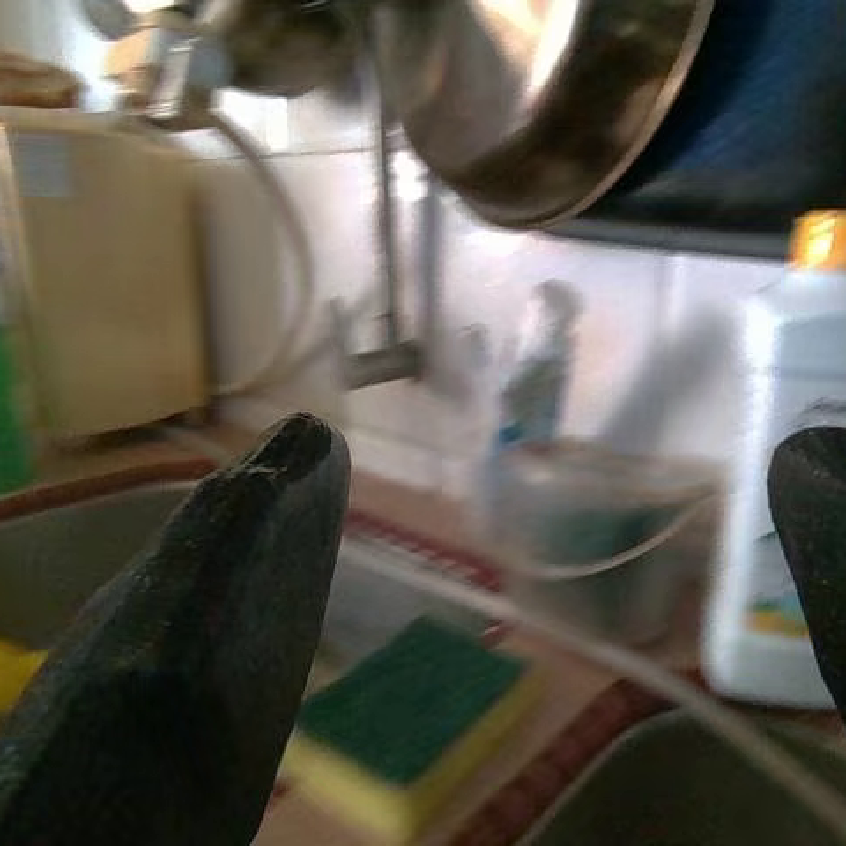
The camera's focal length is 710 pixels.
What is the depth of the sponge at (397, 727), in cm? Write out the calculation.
Physical size ≈ 9.2 cm
Endpoints: (325, 806), (477, 641)
Apparent size = √((477 − 325)² + (806 − 641)²) = 224 px
Depth = focal length × physical size ÷ apparent size = 710 × 9.2 ÷ 224 = 29.2 cm
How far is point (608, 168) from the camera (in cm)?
35.9
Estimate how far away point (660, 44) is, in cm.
31.4
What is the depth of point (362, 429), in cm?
62.1
